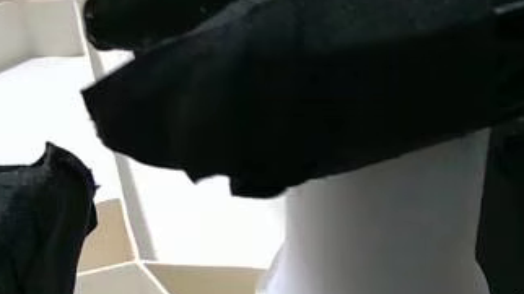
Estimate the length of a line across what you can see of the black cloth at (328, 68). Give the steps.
Actual size ≈ 4.1 cm
Edge pixels: (105, 140), (491, 16)
Size in the image = √((491 - 105)² + (140 - 16)²) = 405 px
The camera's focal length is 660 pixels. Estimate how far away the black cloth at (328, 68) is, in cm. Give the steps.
Distance = focal length · actual size / size in the image = 660 · 4.1 / 405 = 6.7 cm
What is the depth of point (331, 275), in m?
0.103
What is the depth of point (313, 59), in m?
0.061
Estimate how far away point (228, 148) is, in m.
0.065
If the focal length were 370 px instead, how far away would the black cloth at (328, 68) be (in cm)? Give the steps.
Distance = focal length · actual size / size in the image = 370 · 4.1 / 405 = 3.7 cm
